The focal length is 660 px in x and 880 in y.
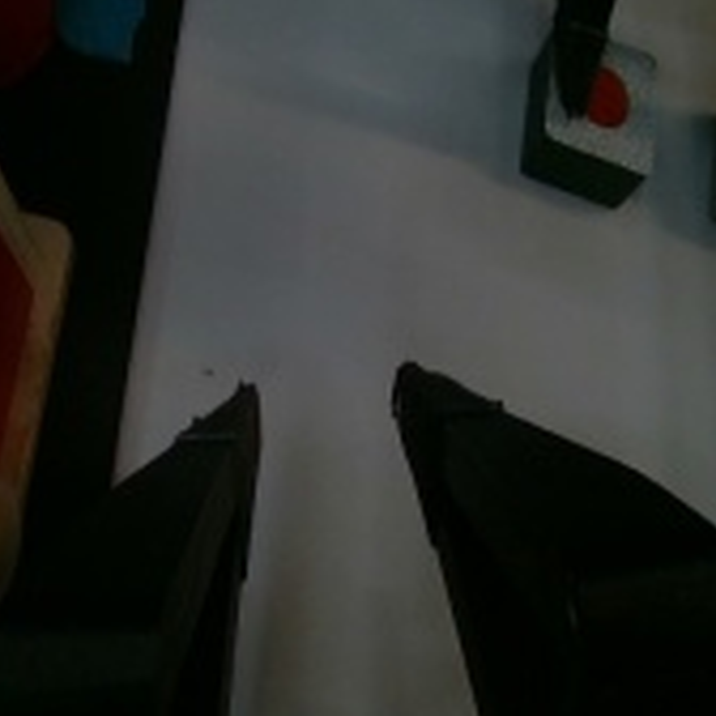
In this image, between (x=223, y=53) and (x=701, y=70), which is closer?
(x=223, y=53)

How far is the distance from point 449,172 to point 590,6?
0.188 feet

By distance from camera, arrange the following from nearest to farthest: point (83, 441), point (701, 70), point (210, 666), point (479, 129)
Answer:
1. point (210, 666)
2. point (83, 441)
3. point (479, 129)
4. point (701, 70)

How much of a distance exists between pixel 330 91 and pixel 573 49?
0.078 metres

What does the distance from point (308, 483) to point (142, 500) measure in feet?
0.336

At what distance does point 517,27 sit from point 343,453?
5.33 inches

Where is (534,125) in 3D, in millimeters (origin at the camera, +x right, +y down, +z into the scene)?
(59, -58, 220)

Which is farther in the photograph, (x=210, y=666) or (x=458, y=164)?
(x=458, y=164)

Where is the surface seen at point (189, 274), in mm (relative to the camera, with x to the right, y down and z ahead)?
(-52, -19, 199)

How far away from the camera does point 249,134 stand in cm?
21.2

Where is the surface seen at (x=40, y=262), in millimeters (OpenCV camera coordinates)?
(-93, -21, 185)

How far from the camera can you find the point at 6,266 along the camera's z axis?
0.161 metres

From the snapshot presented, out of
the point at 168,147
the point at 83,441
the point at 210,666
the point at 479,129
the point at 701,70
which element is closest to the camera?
the point at 210,666

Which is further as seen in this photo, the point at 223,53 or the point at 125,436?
the point at 223,53

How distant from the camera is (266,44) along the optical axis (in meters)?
0.220

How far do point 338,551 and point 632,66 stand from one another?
0.151 metres

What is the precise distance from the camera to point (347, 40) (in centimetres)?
22.6

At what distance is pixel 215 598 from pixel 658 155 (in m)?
0.202

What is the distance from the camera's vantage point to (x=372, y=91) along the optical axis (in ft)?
0.733

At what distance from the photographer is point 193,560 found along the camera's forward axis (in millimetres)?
85

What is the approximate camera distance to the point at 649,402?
0.219 m

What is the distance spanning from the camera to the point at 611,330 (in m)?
0.222

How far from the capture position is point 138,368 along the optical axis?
19.1cm
